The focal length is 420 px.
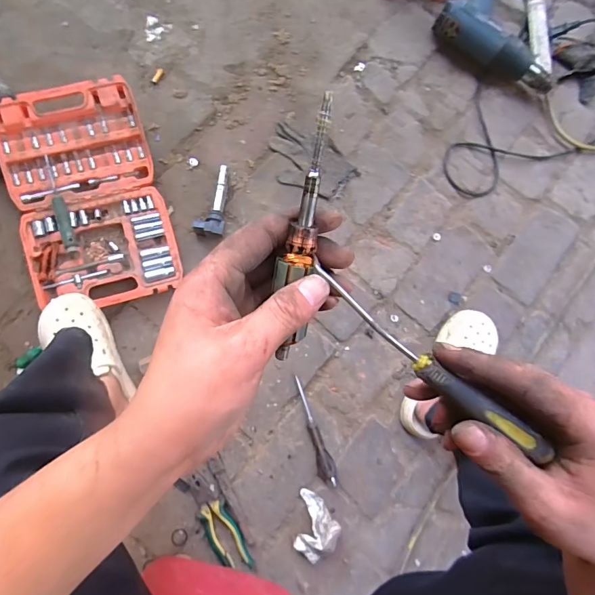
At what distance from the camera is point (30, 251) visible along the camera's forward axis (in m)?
0.698

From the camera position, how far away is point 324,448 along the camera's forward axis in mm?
747

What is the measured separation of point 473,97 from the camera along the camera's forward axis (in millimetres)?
953

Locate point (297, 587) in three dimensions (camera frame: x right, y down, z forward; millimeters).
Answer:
(-2, 513, 712)

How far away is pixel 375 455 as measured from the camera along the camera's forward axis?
2.566 feet

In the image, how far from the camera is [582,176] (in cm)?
96.3

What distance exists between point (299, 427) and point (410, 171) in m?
0.564

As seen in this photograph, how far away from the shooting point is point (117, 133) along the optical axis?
740 mm

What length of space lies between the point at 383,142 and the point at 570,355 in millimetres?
566

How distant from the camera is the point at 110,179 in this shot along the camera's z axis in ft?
2.405

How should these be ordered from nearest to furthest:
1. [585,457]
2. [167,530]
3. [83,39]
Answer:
1. [585,457]
2. [167,530]
3. [83,39]

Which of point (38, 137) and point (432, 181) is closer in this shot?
point (38, 137)

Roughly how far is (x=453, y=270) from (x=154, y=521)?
73.1 centimetres

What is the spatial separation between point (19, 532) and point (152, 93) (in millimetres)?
827

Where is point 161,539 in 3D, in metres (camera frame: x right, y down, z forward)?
(-0.234, 0.415, 0.679)

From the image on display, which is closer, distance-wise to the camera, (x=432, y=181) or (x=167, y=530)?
(x=167, y=530)

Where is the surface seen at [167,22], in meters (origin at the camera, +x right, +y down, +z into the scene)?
(-0.260, -0.543, 0.839)

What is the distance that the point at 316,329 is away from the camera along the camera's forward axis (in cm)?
79.2

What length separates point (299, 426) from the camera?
0.756 meters

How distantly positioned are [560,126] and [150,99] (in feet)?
2.841

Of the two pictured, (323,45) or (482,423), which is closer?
(482,423)

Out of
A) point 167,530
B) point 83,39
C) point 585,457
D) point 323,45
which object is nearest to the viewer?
point 585,457

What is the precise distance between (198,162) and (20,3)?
1.486 ft
